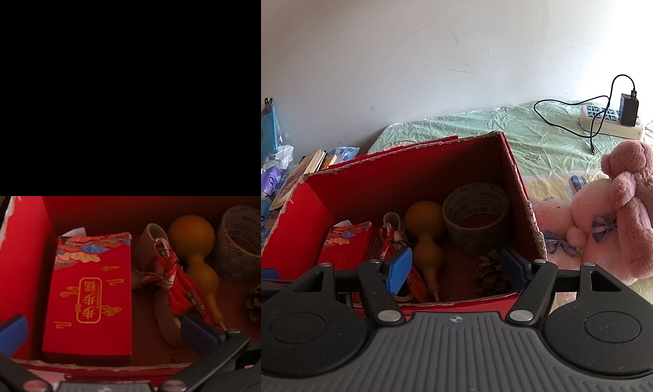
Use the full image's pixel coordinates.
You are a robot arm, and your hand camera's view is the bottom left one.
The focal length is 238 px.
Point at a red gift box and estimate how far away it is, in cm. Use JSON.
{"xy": [91, 300], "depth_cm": 21.6}
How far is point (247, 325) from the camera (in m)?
0.228
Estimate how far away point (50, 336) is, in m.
0.200
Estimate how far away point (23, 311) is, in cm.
19.1
